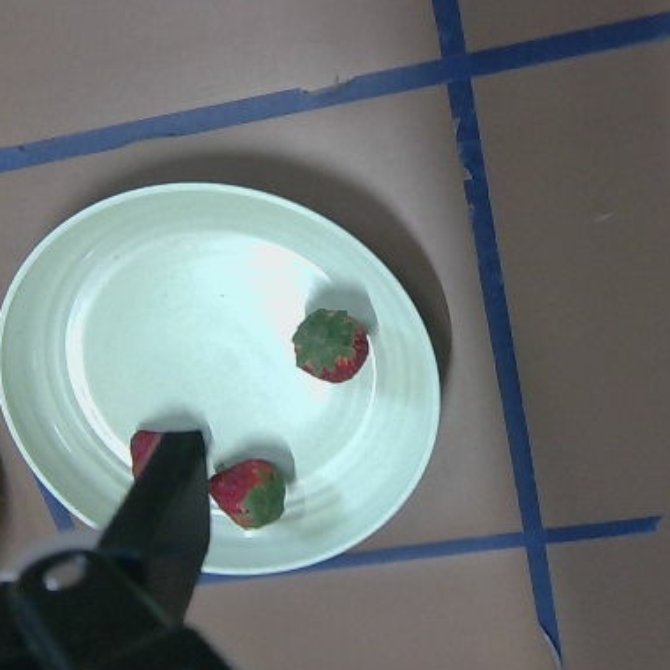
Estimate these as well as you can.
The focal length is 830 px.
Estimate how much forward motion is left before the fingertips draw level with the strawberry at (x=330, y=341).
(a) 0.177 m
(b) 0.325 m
(a)
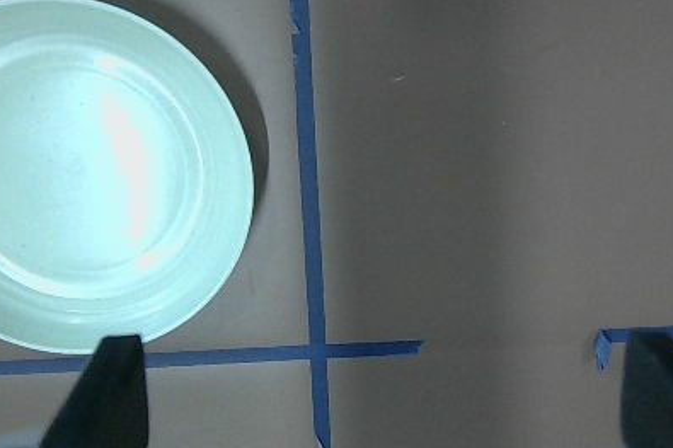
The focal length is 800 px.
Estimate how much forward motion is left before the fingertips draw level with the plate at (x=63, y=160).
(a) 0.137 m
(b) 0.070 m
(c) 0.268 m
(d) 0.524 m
(c)
